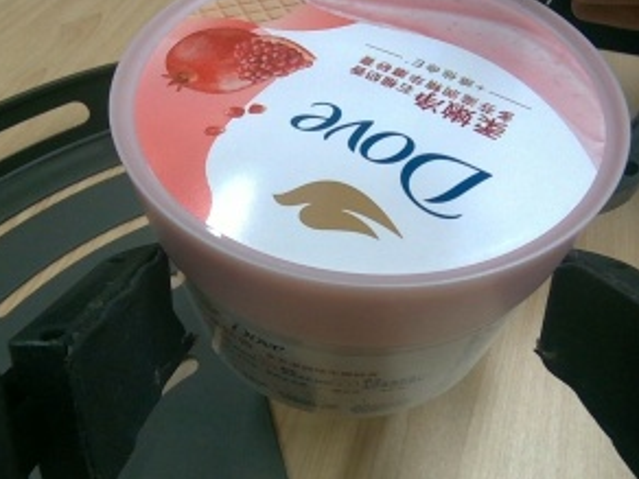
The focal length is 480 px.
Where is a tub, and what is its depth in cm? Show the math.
Pixel: (366, 213)
Edge pixels: (143, 204), (602, 204)
Size in pixels = 602 - 143 = 459 px
True size ≈ 6.5 cm
Distance = focal length · true size / size in pixels = 480 · 6.5 / 459 = 6.8 cm
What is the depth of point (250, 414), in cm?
17.4
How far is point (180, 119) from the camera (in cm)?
7.4
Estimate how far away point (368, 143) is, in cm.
7.1
